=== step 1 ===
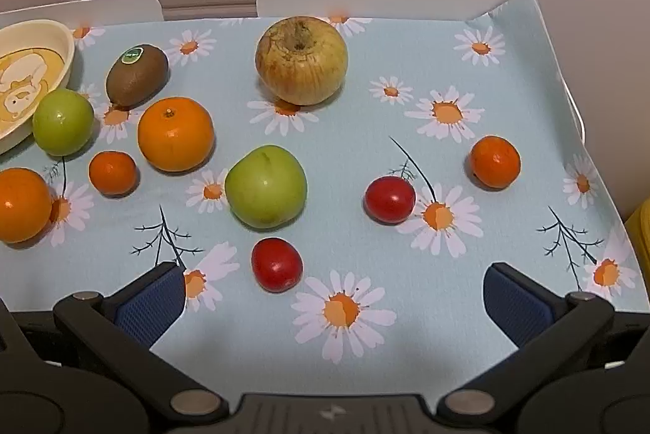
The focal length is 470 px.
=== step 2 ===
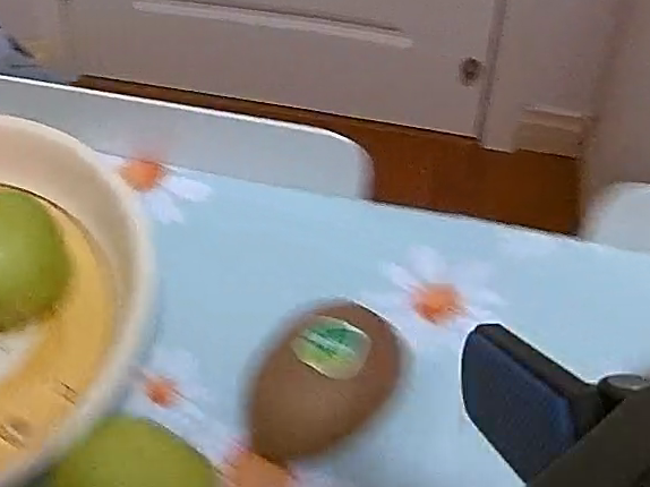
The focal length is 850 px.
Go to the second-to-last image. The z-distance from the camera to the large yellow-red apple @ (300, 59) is 34.2 cm.
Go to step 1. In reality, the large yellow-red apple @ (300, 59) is 7.2 cm wide.
